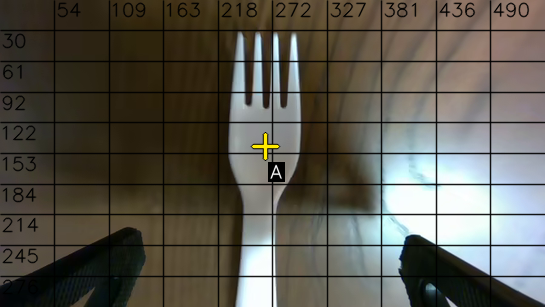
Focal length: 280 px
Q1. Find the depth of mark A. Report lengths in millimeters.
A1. 102 mm

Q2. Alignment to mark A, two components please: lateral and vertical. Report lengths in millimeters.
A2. left 2 mm, up 31 mm

